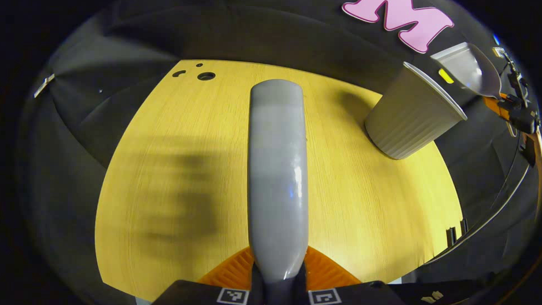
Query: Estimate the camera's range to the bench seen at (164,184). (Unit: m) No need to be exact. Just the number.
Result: 0.26
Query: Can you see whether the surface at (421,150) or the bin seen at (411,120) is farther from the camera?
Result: surface at (421,150)
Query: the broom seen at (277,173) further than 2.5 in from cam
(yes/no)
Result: yes
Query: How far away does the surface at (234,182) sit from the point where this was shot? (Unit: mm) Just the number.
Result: 293
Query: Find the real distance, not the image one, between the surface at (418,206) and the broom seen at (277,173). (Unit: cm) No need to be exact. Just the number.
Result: 47
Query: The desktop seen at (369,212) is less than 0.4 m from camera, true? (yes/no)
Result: yes
